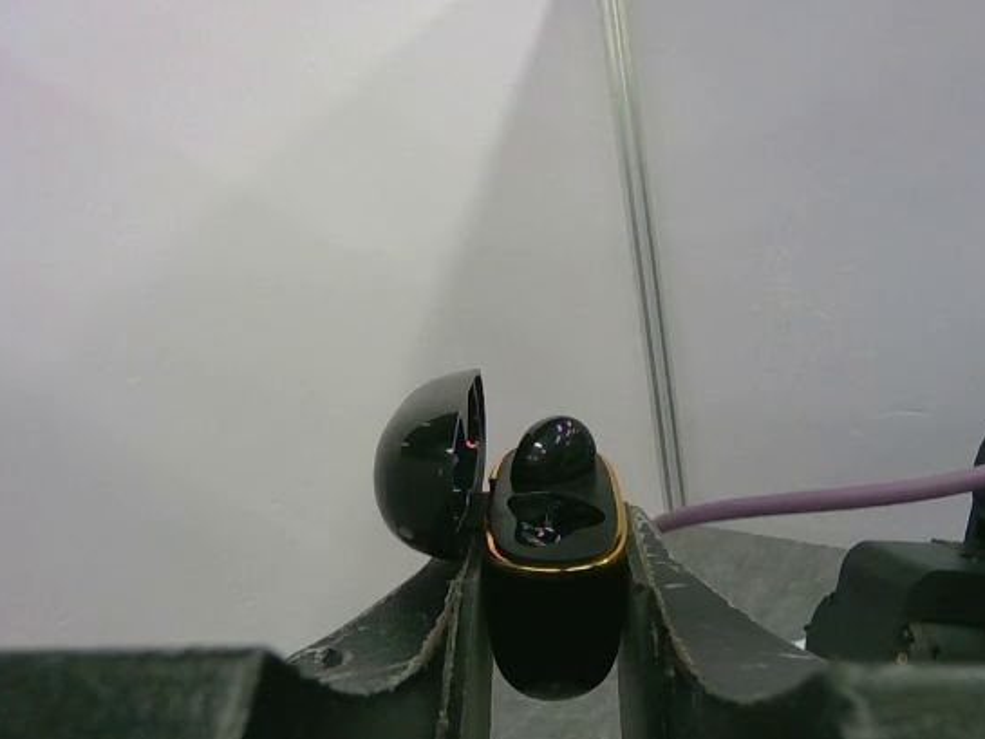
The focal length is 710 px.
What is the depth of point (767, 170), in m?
0.878
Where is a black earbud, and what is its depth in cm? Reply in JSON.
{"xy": [557, 447], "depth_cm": 13.9}
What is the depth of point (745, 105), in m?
0.876
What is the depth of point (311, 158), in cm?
71.5
